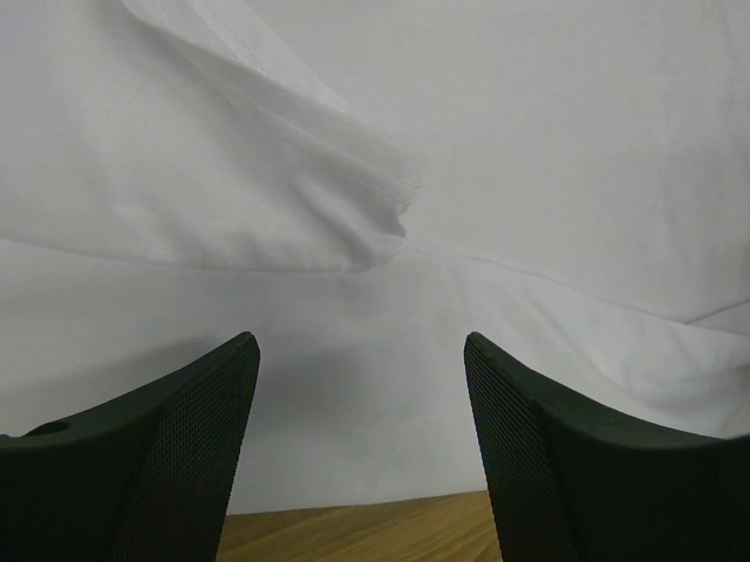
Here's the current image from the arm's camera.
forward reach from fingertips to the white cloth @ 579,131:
146 millimeters.
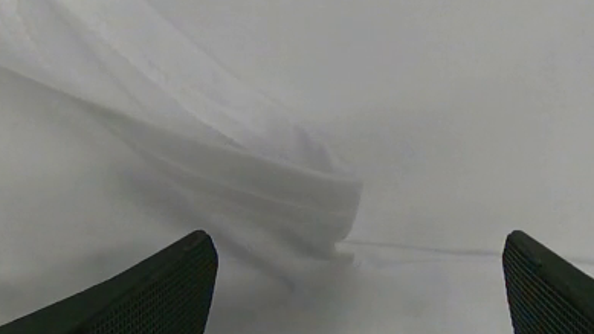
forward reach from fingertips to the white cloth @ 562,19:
121 millimeters.
